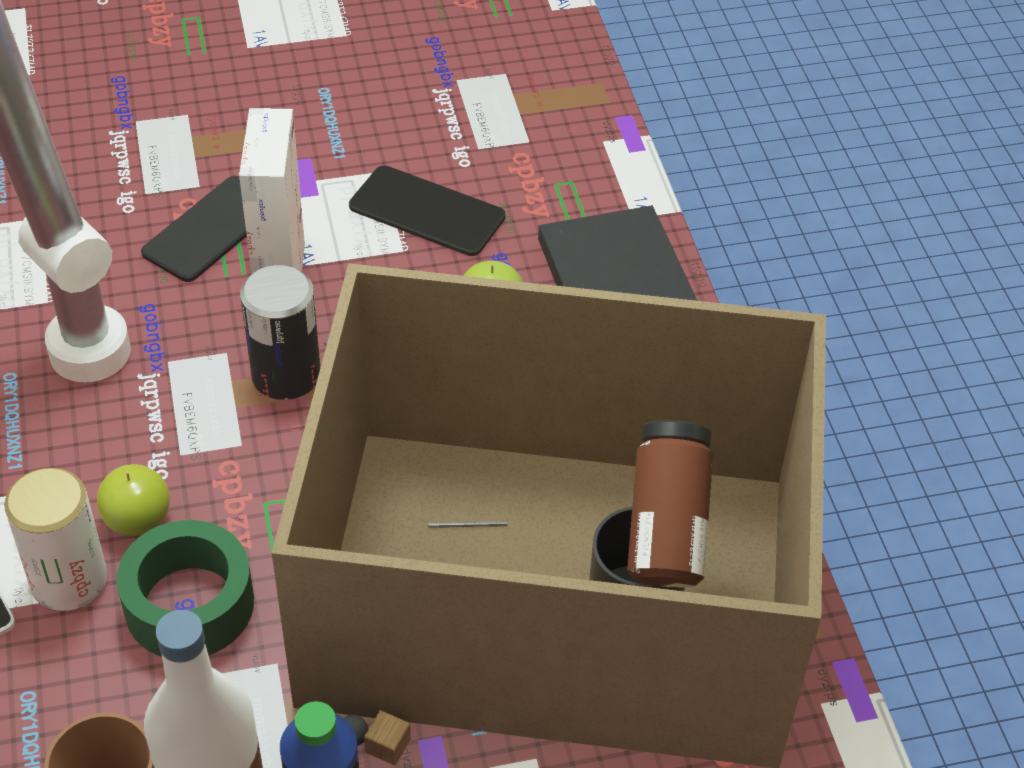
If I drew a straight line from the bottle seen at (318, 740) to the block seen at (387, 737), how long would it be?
roughly 0.11 m
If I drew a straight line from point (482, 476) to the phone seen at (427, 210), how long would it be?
roughly 0.35 m
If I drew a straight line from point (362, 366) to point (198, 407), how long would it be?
roughly 0.19 m
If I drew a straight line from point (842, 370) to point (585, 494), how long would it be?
roughly 1.15 m
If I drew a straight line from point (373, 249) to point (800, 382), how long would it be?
roughly 0.51 m
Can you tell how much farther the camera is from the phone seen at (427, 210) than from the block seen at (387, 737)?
roughly 0.42 m
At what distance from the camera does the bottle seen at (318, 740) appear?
roughly 1.31 m
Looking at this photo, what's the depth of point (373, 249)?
roughly 1.81 m
